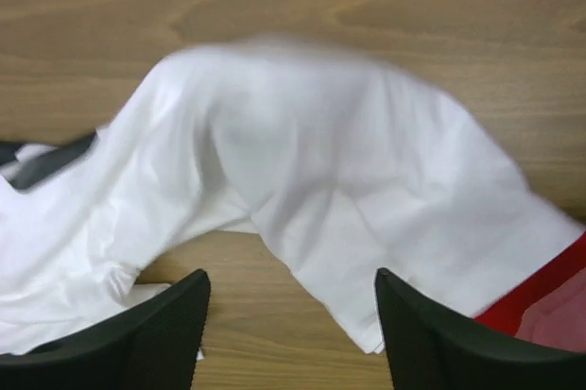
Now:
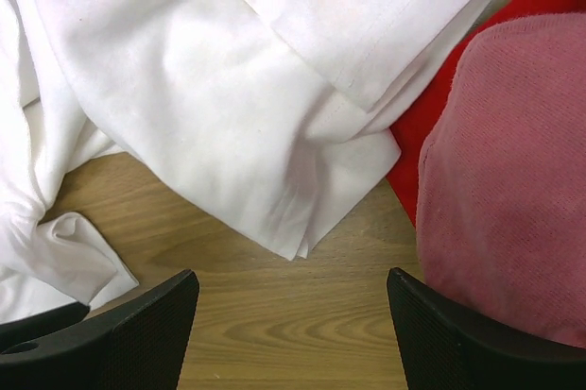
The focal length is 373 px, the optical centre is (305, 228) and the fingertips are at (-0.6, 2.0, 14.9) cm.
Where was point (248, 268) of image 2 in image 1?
[317, 347]
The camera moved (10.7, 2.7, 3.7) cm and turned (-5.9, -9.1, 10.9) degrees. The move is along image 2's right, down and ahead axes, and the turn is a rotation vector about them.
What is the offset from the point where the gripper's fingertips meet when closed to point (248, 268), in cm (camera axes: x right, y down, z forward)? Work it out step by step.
In image 1: (317, 347)
Lens distortion: small
With the camera's turn undone = (317, 347) rotated by (5.9, 9.1, -10.9) degrees = (394, 298)
Disparity in x = 394 − 248 = 146 px
Pixels from centre = 394 − 305 = 89 px
Depth = (focal length × move right − pixels from centre × move ahead) ÷ disparity = (373 × 10.7 − 89 × 3.7) ÷ 146 = (3991.1 − 329.3) ÷ 146 = 3661.8 ÷ 146 = 25.1 cm
Right of the camera = (x − centre x) × depth ÷ focal length = (248 − 305) × 25.1 ÷ 373 = -3.8 cm
Down from the camera = (y − centre y) × depth ÷ focal length = (268 − 228) × 25.1 ÷ 373 = 2.7 cm
From the fingertips = (right, down, depth) − fingertips = (-3.8, 2.7, 25.1) − (-0.6, 2.0, 14.9) = (-3.2, 0.7, 10.2) cm
Would the fingertips close on that exact spot? no
